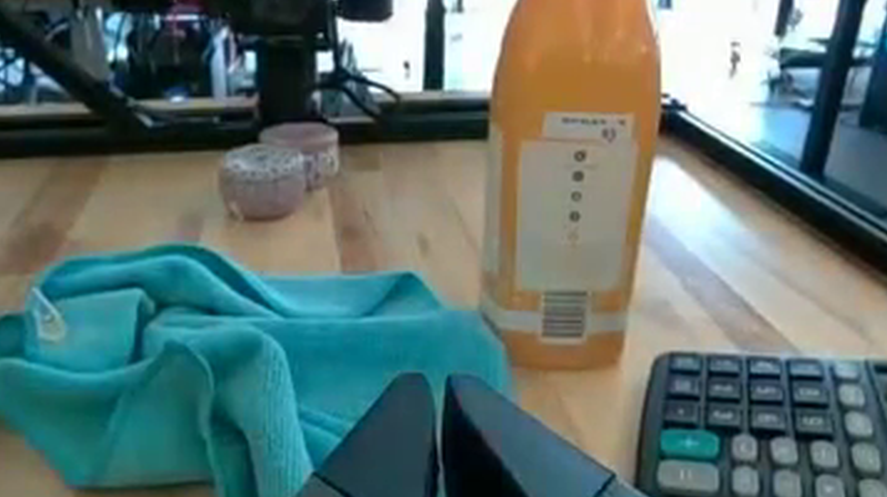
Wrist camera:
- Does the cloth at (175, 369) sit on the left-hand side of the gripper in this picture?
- yes
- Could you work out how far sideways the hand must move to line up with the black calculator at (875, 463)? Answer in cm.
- right by 17.3 centimetres
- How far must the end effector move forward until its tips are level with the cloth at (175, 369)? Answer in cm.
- approx. 20.7 centimetres
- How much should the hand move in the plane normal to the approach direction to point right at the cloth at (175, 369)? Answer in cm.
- left by 9.6 centimetres, down by 9.8 centimetres
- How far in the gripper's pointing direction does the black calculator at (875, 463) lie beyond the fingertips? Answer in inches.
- approx. 6.2 inches
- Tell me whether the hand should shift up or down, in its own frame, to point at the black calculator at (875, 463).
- down
